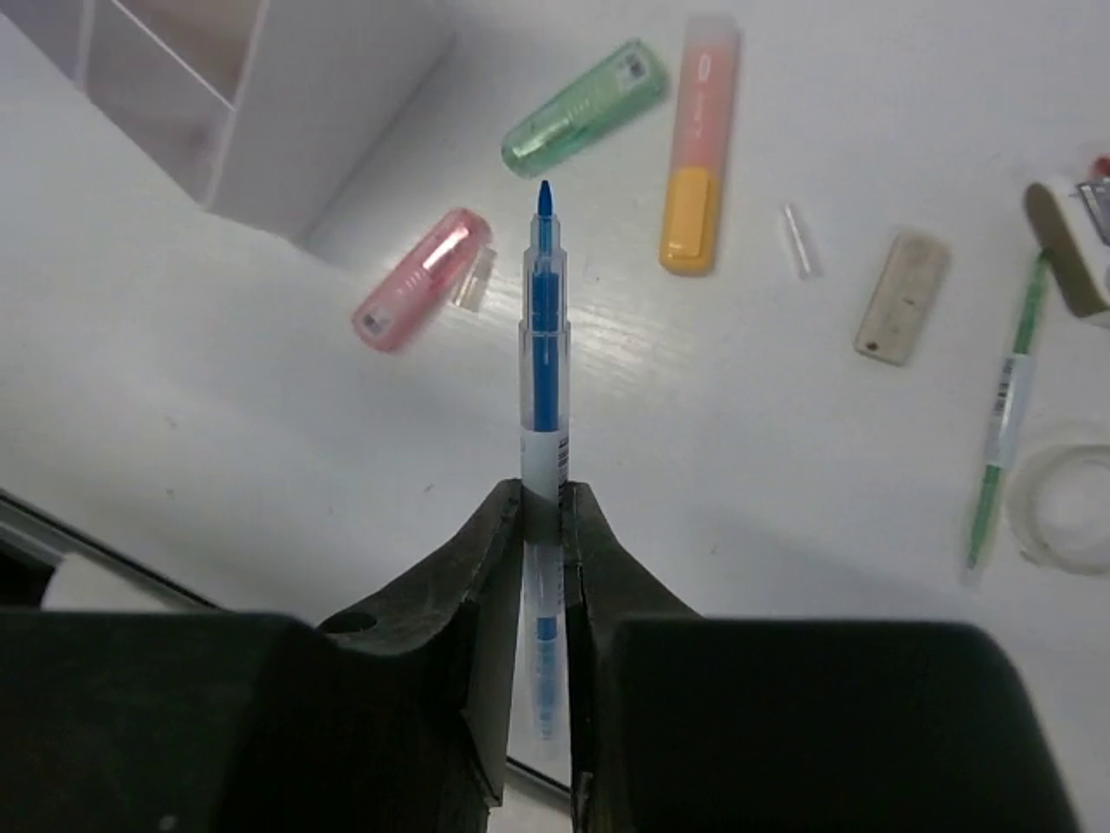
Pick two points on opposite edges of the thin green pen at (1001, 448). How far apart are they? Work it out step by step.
Physical size ~ 14.0 cm
Endpoints: (976, 575), (1040, 253)
Size in the image = sqrt((1040 - 976)**2 + (575 - 253)**2) = 328 px
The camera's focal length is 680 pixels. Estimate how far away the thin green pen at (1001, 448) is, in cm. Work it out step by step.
Depth = focal length * physical size / size in the image = 680 * 14.0 / 328 = 29.0 cm
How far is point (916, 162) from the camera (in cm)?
29.8
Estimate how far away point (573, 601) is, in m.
0.085
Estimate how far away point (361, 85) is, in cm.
31.7
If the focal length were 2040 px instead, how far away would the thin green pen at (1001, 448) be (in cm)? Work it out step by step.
Depth = focal length * physical size / size in the image = 2040 * 14.0 / 328 = 87.1 cm
